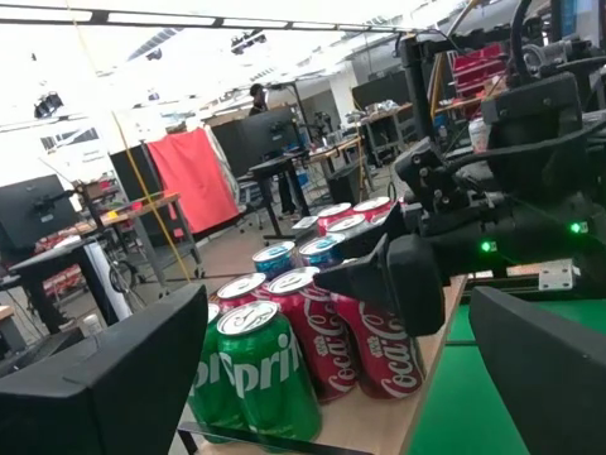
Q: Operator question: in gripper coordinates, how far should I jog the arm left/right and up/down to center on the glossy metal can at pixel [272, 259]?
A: 4.5 cm to the left, 12.9 cm down
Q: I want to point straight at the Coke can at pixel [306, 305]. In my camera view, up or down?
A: down
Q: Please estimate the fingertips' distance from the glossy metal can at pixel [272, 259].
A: 34.7 cm
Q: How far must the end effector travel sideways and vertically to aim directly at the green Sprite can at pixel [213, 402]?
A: 9.0 cm to the left, 21.2 cm down
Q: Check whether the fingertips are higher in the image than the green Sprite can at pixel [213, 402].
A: yes
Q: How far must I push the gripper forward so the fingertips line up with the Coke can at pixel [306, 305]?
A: 22.9 cm
